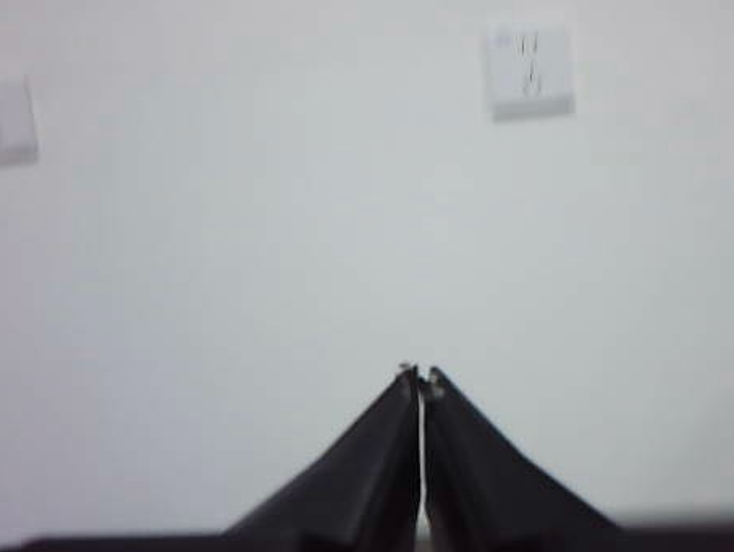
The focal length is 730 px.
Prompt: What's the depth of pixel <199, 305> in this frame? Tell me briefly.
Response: Pixel <199, 305> sits 31.7 inches from the camera.

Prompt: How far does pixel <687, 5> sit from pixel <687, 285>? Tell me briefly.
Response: The distance separating pixel <687, 285> and pixel <687, 5> is roughly 11.1 inches.

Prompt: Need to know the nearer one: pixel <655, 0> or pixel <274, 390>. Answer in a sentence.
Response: Looking at pixel <655, 0> and pixel <274, 390>, the camera sits closer to pixel <655, 0>.

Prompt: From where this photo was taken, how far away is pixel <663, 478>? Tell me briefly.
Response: In camera coordinates, pixel <663, 478> has a depth of 30.8 inches.

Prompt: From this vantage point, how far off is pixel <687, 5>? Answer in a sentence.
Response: As far as I can tell, pixel <687, 5> is 27.6 inches from the camera.

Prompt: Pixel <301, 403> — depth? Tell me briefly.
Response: The camera is separated from pixel <301, 403> by 31.9 inches.

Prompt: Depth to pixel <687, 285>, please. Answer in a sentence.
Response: Relative to the camera, pixel <687, 285> sits at a depth of 29.2 inches.

